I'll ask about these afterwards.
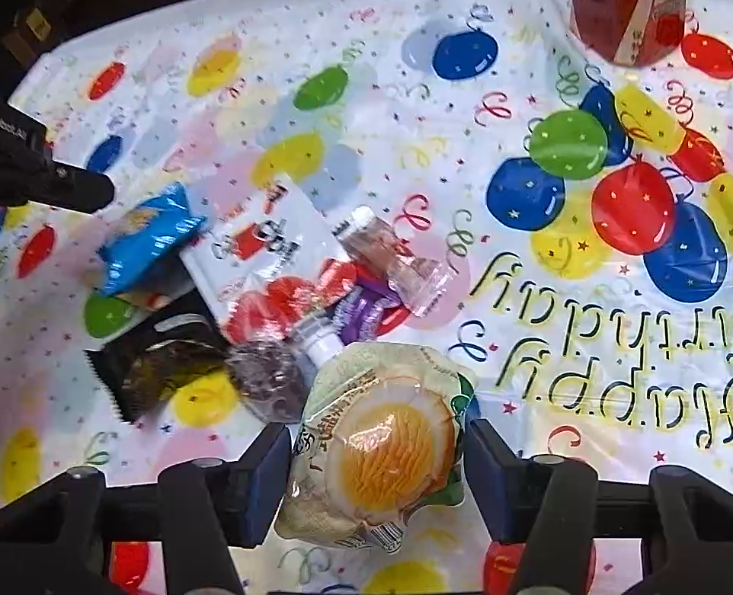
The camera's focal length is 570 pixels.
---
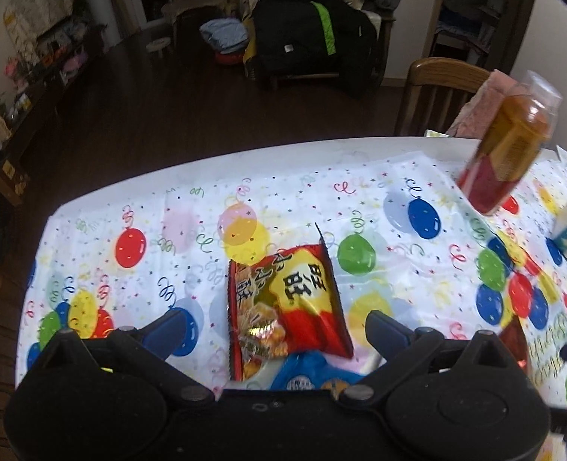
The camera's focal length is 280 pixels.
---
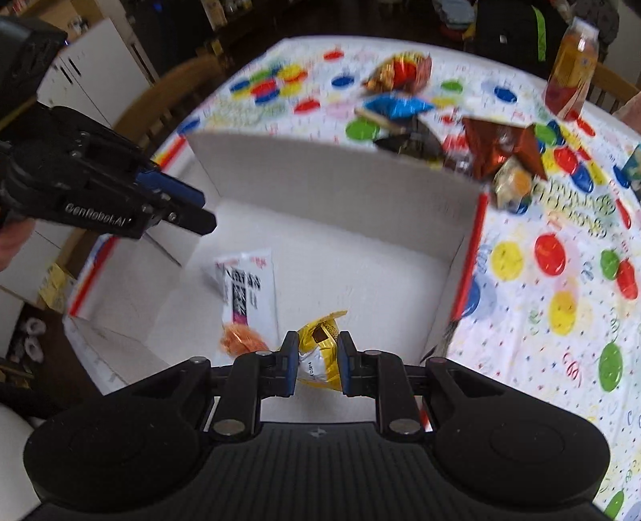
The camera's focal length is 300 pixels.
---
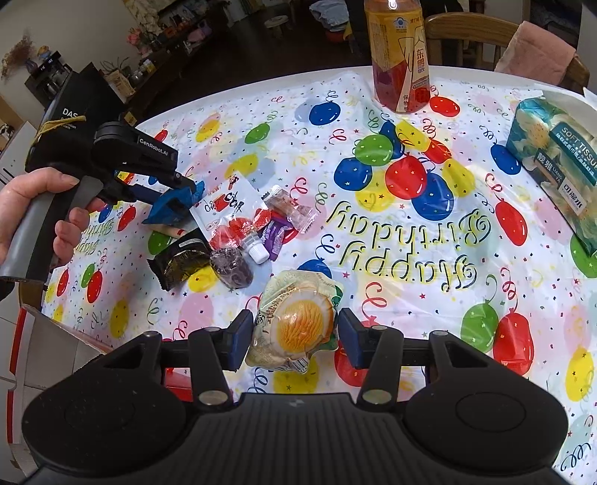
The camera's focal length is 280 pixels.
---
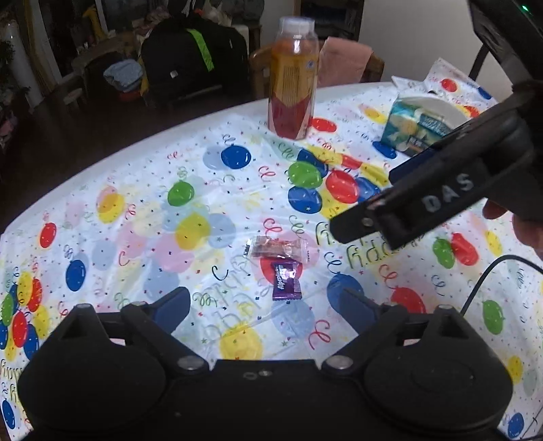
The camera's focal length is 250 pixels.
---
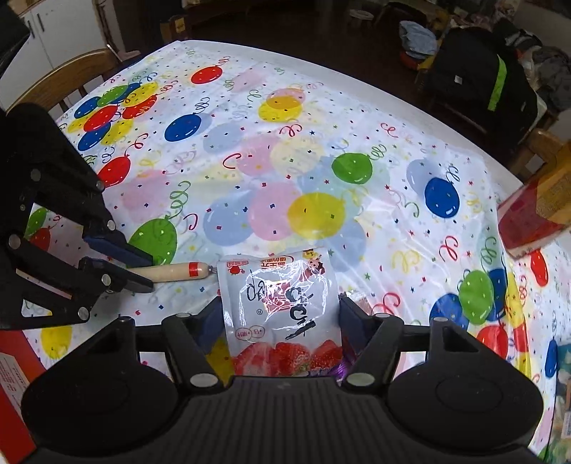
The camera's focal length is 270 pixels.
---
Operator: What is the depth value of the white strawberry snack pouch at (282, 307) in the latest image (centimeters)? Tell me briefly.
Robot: 13.6cm, roughly.
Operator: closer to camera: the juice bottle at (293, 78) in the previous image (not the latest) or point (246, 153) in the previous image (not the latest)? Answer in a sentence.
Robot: The juice bottle at (293, 78) in the previous image (not the latest) is the nearer one.
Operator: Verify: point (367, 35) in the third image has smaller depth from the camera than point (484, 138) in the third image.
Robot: no
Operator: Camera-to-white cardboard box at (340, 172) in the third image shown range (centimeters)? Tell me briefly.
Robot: Roughly 23.2cm from the viewpoint.
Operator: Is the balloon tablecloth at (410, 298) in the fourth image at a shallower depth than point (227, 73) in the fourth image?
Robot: yes
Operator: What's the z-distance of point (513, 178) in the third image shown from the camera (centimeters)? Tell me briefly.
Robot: About 26.1cm from the camera.
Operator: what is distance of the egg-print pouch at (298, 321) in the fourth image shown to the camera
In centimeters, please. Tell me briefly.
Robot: Its depth is about 13.0cm.
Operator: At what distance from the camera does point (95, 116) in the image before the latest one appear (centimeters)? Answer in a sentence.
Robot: The camera is 177.8cm from point (95, 116) in the image before the latest one.
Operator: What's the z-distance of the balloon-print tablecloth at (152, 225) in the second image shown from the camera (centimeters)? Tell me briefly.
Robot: That's 28.4cm.
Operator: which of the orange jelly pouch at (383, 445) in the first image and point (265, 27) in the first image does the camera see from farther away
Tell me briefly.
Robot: I think point (265, 27) in the first image.
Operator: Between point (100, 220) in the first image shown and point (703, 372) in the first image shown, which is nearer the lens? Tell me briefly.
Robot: That would be point (703, 372) in the first image shown.
